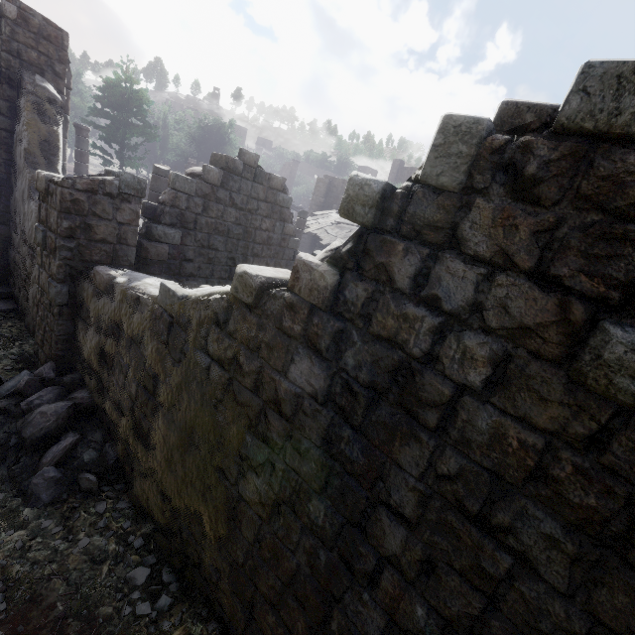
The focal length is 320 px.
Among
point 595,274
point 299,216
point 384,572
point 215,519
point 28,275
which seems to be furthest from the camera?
point 299,216

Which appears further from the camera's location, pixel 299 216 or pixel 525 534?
pixel 299 216

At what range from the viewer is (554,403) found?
1878mm

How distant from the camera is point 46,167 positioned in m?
8.30

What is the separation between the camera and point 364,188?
250cm

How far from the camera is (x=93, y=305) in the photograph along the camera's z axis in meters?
5.76

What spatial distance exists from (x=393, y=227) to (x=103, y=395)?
6.11m

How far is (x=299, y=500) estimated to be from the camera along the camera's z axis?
126 inches

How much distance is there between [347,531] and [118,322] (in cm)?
469

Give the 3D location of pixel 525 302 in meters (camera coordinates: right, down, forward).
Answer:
(1.27, -0.09, 1.94)

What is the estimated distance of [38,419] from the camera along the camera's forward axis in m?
5.31

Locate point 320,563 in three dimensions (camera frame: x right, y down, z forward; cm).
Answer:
(3, 239, 309)

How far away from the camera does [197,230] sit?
817 cm

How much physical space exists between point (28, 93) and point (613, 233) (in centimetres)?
1189

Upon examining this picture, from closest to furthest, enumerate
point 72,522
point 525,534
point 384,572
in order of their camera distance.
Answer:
point 525,534 → point 384,572 → point 72,522

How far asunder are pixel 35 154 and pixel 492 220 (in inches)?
428

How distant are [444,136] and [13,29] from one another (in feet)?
38.5

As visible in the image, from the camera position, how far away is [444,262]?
2.22 meters

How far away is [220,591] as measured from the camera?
154 inches

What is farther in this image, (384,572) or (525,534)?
(384,572)

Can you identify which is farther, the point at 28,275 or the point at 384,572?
the point at 28,275

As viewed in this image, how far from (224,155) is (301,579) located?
8.49 m

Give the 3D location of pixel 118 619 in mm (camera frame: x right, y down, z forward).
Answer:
(-2443, 3710, 3898)
